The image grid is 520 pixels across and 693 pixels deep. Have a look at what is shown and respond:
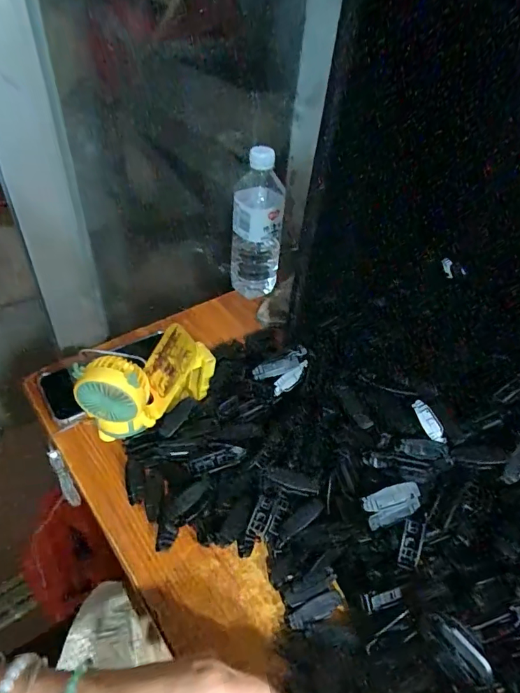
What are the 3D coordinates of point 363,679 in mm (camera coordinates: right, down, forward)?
(77, 248, 329)

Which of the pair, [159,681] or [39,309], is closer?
[159,681]

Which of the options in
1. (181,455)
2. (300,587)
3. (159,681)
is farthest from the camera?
(181,455)

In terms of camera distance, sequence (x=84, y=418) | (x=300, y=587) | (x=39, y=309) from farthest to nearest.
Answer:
(x=39, y=309)
(x=84, y=418)
(x=300, y=587)

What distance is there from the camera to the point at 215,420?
45.2cm

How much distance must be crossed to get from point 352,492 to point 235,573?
0.413ft

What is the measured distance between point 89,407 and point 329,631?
0.292 m

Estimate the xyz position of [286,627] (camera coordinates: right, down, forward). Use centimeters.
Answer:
(2.2, 23.1, 36.4)

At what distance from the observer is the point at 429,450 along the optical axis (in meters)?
0.414

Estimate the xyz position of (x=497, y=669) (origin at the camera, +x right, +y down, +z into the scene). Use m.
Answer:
(0.177, 0.240, 0.329)

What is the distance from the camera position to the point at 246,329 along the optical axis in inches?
24.79

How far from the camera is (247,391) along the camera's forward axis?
46.2 centimetres

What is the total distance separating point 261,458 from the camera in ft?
1.381

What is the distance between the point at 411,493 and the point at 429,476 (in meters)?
0.035

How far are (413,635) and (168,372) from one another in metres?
0.310

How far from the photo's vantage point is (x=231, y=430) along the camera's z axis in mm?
442

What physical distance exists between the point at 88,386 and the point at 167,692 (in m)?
0.246

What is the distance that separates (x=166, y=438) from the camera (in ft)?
1.482

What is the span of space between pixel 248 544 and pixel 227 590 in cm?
4.0

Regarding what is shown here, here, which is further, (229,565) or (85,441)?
(85,441)

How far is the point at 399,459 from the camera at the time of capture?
405 mm

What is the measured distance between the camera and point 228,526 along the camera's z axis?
1.297ft

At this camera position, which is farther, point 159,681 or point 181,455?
point 181,455
